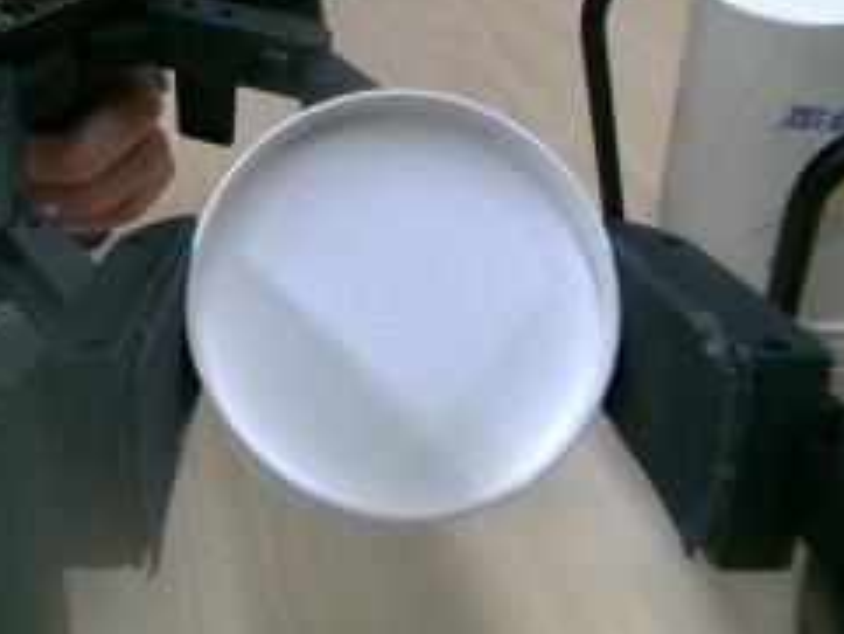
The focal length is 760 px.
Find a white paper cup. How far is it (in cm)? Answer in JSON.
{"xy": [404, 288], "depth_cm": 8.8}
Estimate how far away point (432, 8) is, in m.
0.437
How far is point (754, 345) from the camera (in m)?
0.070
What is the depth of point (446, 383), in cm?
8.6
